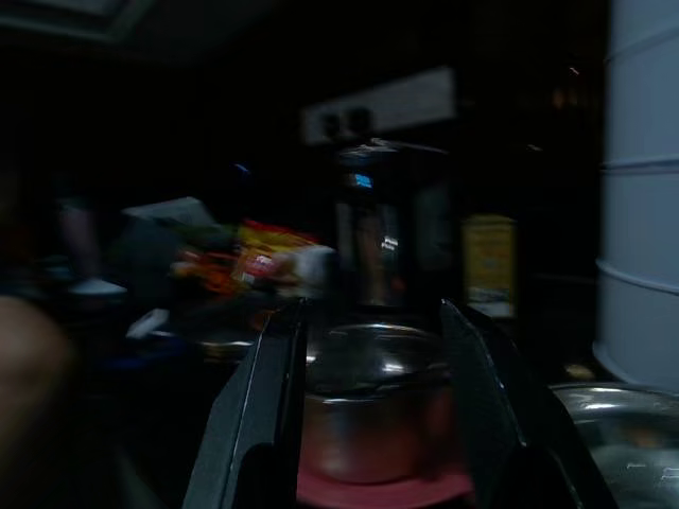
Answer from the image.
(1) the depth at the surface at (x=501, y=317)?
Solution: 60.1 cm
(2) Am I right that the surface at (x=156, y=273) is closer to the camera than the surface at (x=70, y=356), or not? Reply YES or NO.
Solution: NO
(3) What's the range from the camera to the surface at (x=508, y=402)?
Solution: 7.1 cm
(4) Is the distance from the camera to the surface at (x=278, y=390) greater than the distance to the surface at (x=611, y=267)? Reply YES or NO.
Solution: NO
